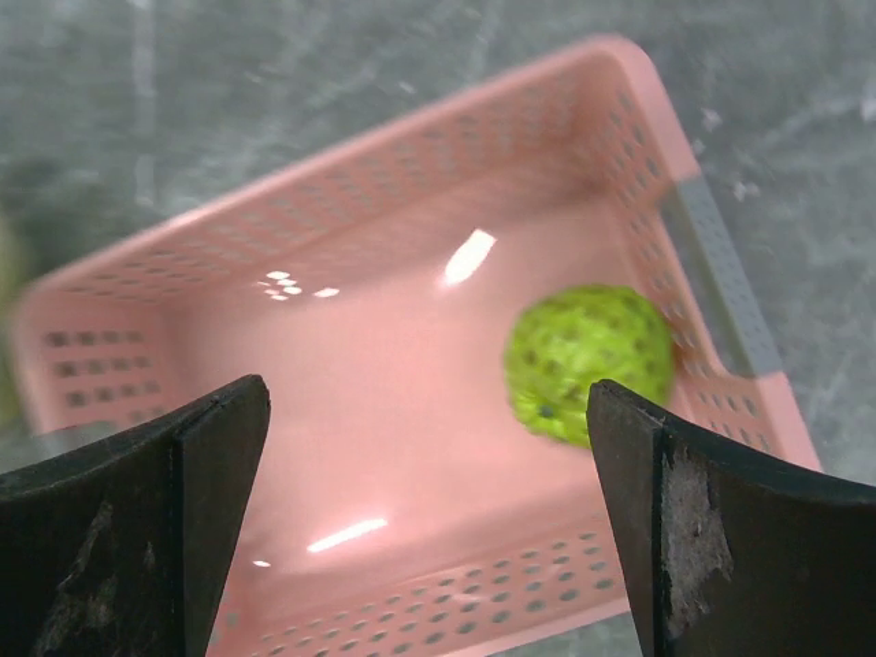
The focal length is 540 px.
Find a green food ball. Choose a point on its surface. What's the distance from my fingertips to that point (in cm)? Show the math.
Where the fingertips would meet: pixel (437, 385), depth ≈ 14.9 cm
Green food ball: pixel (589, 334), depth ≈ 21.0 cm
Forward = object depth - fingertip depth = 21.0 - 14.9 = 6.1 cm
Right of the fingertips ≈ 5.8 cm
Down from the fingertips ≈ -1.3 cm
Total distance = √(forward² + right² + down²) = √(6.1² + 5.8² + (-1.3)²) = 8.5 cm
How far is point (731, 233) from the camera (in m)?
0.279
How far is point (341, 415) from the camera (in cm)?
29.9
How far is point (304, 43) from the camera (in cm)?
31.0
